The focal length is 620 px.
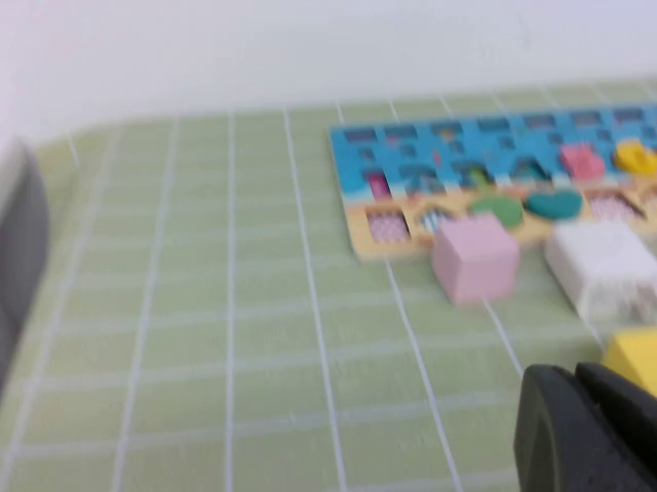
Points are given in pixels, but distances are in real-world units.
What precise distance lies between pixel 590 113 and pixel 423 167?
179 millimetres

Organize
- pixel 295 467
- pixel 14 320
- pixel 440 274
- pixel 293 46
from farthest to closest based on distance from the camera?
pixel 14 320 → pixel 293 46 → pixel 440 274 → pixel 295 467

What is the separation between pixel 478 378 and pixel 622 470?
237 mm

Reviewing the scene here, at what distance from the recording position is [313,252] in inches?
15.73

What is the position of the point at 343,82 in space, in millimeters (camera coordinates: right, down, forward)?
(12, -163, 600)

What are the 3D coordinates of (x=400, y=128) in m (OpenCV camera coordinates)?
(0.060, -0.106, 0.533)

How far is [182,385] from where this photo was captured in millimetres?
313

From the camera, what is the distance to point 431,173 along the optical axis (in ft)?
1.546

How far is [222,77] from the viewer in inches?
22.90

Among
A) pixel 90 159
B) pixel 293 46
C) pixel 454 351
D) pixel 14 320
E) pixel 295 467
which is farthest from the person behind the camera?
pixel 14 320

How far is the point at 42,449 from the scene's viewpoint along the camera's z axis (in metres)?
0.286

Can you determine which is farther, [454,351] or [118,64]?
[118,64]

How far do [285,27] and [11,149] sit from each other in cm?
27.2

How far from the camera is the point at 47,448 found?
0.939 ft

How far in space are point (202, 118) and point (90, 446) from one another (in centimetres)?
35.8

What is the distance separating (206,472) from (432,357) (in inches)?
4.90

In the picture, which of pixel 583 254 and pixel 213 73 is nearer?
pixel 583 254

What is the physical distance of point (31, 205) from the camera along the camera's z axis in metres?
0.596

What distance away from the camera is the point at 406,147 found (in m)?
0.507

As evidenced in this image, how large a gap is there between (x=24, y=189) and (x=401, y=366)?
0.432 metres

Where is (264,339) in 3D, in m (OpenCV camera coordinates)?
(-0.036, 0.047, 0.337)

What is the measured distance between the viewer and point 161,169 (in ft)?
1.634

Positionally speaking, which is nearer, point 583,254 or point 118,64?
point 583,254
